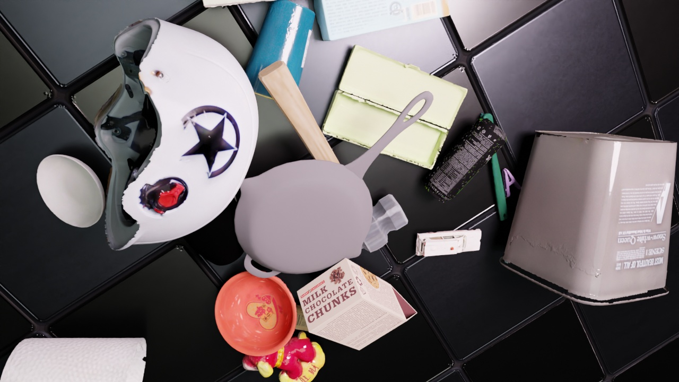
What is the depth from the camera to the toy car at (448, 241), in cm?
80.0
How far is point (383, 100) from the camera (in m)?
0.70
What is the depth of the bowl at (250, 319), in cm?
75.1
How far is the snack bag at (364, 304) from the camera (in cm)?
76.9
